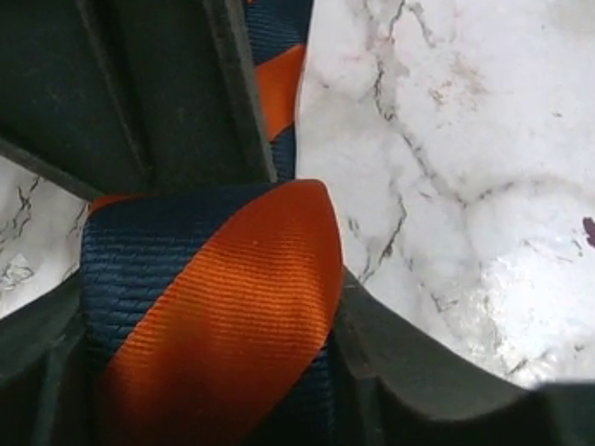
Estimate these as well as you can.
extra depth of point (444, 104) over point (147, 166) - 2.0in.
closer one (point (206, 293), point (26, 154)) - Point (206, 293).
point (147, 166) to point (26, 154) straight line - 0.9in.
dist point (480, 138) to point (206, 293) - 4.2in.
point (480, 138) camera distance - 7.0in.
